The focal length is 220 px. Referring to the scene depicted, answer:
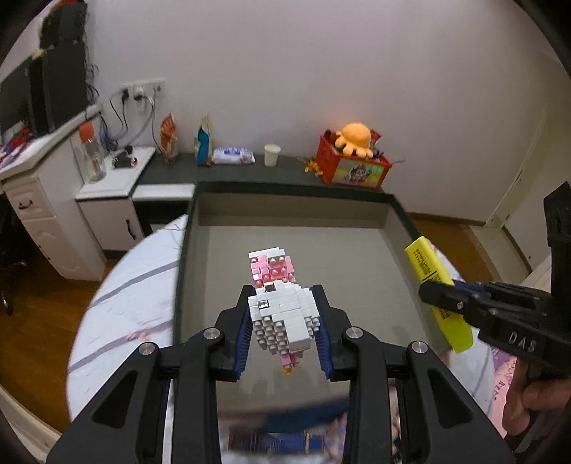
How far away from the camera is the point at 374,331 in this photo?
0.679 feet

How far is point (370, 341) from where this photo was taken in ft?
0.23

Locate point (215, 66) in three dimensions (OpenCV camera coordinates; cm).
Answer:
(-28.1, -72.4, 71.2)

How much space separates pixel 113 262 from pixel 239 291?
3.706 feet

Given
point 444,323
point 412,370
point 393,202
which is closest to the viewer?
point 412,370

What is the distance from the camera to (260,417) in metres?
0.14

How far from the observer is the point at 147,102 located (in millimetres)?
738

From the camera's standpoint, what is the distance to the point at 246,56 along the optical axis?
2.305 feet

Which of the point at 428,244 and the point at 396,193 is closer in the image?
the point at 428,244

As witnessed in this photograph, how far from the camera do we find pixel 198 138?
81.4 centimetres

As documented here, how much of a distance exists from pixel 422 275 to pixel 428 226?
1956 millimetres

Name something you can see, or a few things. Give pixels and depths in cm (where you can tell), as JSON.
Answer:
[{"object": "open grey-lined box", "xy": [357, 278], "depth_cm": 25.4}, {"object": "white desk", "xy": [43, 213]}, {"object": "highlighter", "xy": [425, 258], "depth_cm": 14.3}, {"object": "paper cup", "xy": [272, 154], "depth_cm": 95.5}, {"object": "red crate", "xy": [351, 167], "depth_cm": 93.3}]

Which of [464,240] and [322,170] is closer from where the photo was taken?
[322,170]

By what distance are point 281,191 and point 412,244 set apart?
0.17 m

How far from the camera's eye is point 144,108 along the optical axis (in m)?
0.76

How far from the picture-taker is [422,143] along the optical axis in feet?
3.64

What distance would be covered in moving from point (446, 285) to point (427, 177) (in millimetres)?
1608

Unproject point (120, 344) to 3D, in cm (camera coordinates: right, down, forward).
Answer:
(-15.3, 10.5, 14.9)
